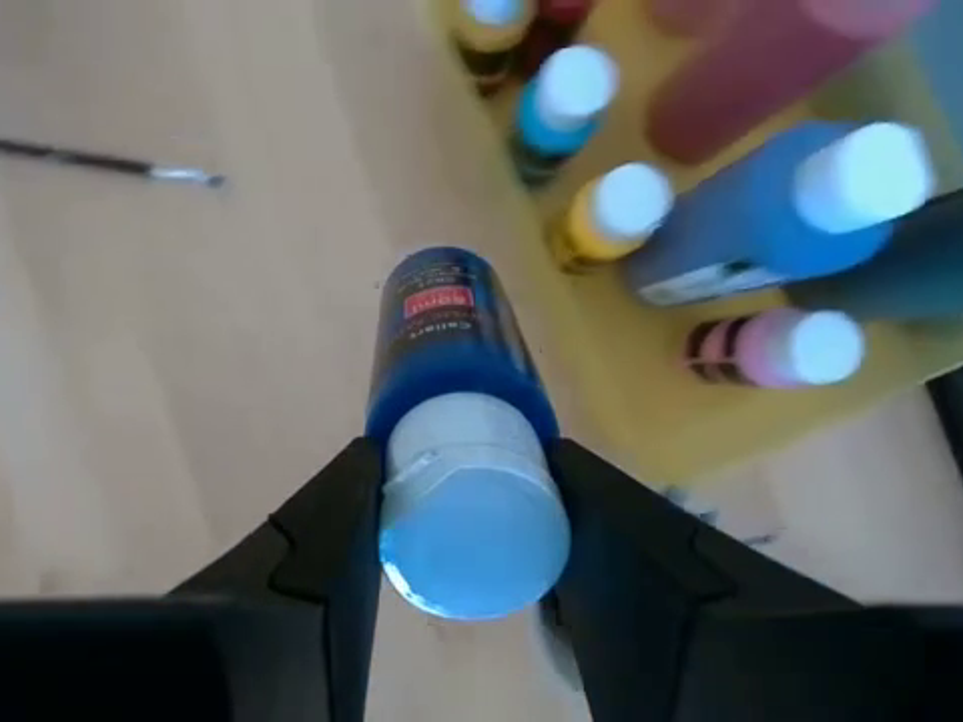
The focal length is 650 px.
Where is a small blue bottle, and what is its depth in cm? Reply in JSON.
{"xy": [568, 93], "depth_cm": 24.3}
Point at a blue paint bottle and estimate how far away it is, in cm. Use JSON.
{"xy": [787, 219], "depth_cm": 20.2}
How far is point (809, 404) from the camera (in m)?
0.34
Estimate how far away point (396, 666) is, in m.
0.34
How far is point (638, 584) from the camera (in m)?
0.07
